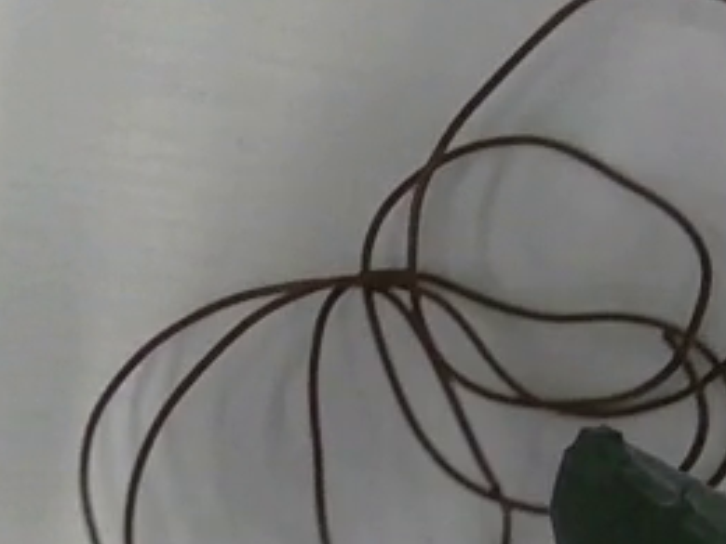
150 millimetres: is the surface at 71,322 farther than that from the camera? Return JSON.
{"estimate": true}

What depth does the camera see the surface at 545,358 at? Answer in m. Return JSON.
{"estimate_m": 0.239}

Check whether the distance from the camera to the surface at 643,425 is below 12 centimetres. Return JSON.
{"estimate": false}

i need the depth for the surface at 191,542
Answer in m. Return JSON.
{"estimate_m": 0.240}

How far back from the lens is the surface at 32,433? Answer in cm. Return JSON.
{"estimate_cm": 23.6}

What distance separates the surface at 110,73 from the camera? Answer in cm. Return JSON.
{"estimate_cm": 23.0}

